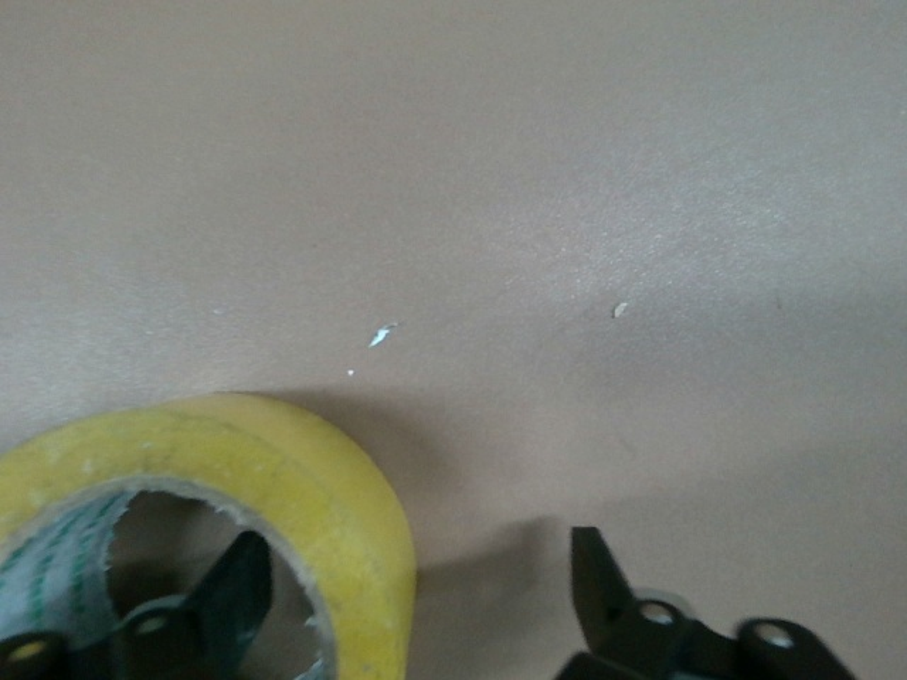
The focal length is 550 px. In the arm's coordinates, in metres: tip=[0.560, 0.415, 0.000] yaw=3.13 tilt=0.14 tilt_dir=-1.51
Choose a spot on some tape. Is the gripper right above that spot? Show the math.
Tape: pixel (257, 456)
Where the gripper would land: (420, 541)
Error right in the picture ≈ -0.030 m
Error up in the picture ≈ 0.035 m
Picture right, in the arm's axes = (cos(yaw), sin(yaw)) = (cos(3.13), sin(3.13)) = (-1.000, 0.012)
Picture up, in the arm's axes = (-sin(yaw), cos(yaw)) = (-0.012, -1.000)
Move = error right × picture right + error up × picture up = -0.030 × (-1.000, 0.012) + 0.035 × (-0.012, -1.000) = (0.030, -0.035) m
New position = tip + move = (0.560, 0.415) + (0.030, -0.035) = (0.590, 0.380) m
Length of the move = √(0.030² + (-0.035)²) = 0.046 m
Lined up (within 0.02 m)? 0.046 ≥ 0.02, so no
